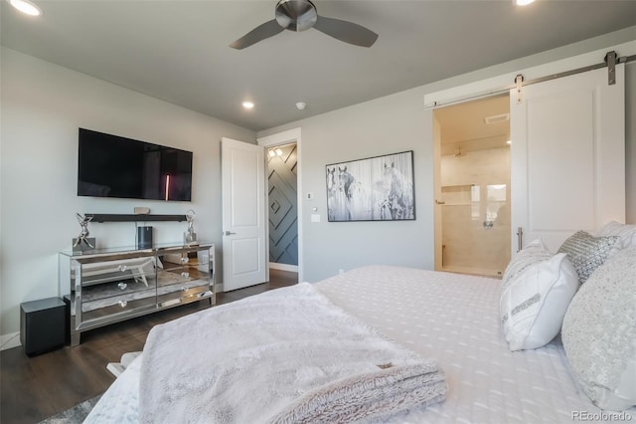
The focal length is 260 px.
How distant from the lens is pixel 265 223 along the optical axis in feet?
14.5

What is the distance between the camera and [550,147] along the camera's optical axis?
2.34m

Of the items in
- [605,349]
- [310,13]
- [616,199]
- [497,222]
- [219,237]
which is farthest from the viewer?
[497,222]

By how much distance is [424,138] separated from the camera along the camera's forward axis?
3.01 m

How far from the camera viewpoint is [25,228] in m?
2.33

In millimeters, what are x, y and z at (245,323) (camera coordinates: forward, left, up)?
(1026, 282, -437)

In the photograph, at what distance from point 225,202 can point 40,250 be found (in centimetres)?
193

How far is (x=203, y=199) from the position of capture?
3.75 m

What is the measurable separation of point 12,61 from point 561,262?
4030 mm

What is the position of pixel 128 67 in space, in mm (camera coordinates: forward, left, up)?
(2568, 1853, 1415)

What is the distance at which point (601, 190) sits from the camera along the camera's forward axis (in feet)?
7.04

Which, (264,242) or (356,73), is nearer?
(356,73)

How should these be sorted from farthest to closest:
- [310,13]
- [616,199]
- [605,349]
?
[616,199]
[310,13]
[605,349]

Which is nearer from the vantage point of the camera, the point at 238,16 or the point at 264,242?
the point at 238,16

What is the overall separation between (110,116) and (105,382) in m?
2.60

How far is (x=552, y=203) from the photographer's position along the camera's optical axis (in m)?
2.34

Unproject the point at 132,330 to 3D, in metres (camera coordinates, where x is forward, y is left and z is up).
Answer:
(2.59, 1.83, -1.17)

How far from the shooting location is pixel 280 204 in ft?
19.3

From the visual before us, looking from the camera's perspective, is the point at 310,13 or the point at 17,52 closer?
the point at 310,13

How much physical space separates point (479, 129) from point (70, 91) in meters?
5.38

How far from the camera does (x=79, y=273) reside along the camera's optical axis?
2.27 metres

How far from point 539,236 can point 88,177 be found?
4337mm

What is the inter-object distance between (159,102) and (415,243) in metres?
3.59
